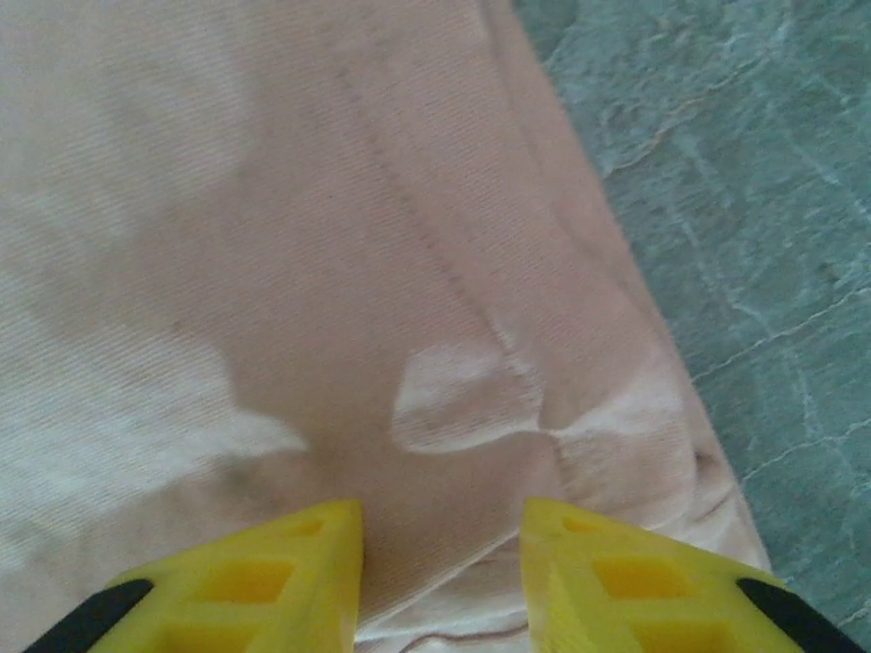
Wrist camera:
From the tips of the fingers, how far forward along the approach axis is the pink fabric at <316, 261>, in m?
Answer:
approximately 0.011 metres
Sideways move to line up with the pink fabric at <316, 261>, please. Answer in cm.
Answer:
left 2.0 centimetres
